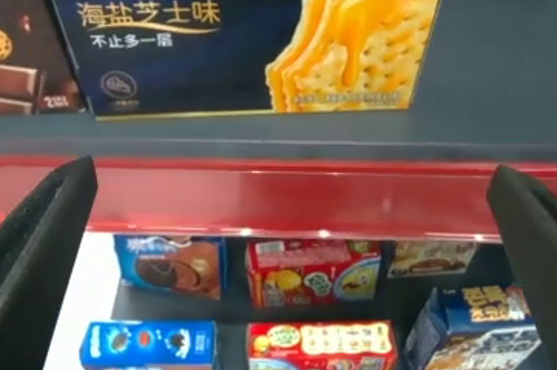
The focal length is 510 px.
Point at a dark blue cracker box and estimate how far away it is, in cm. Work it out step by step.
Position in the image: (144, 356)
Edge pixels: (81, 357), (215, 357)
Size in the image = 215 - 81 = 134 px
Real size ≈ 13.3 cm
Distance from the camera = focal length × real size / size in the image = 510 × 13.3 / 134 = 50.6 cm
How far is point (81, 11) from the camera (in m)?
0.212
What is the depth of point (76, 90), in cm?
25.3
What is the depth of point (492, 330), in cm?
44.5
